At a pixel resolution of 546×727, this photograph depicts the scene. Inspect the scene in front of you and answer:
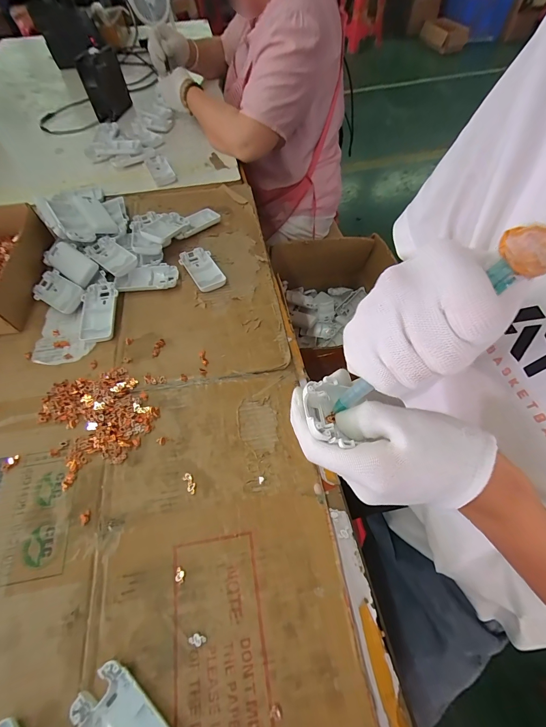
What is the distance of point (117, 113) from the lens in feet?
2.428

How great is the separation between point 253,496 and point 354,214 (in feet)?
5.172

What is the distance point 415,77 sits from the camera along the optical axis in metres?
2.067

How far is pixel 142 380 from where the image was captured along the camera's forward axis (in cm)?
40.3

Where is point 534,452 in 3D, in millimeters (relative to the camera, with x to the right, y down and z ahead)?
(185, 63, 223)

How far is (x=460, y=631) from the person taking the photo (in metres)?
0.358

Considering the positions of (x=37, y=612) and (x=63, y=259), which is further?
(x=63, y=259)

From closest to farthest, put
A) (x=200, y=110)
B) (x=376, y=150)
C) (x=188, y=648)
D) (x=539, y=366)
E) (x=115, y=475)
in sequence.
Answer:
(x=539, y=366)
(x=188, y=648)
(x=115, y=475)
(x=200, y=110)
(x=376, y=150)

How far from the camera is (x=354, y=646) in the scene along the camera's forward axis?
273 mm

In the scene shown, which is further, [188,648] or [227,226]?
[227,226]

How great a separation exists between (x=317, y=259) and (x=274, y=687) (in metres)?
0.788

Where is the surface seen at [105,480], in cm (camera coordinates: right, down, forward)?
(-18.3, 12.8, 34.2)

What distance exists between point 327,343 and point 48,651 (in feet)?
2.197

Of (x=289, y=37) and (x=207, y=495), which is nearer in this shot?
(x=207, y=495)

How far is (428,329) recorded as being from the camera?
0.160 m

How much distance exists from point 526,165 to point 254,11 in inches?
32.26

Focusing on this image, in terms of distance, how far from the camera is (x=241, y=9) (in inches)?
27.63

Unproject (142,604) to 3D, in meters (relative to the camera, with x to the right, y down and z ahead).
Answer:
(-0.119, 0.221, 0.287)

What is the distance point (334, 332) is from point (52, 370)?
0.591m

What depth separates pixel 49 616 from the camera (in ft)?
0.927

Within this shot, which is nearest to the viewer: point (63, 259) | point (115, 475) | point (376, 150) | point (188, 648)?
point (188, 648)

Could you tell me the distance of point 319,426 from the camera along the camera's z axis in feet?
0.651

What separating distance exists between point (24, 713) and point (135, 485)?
0.180 meters
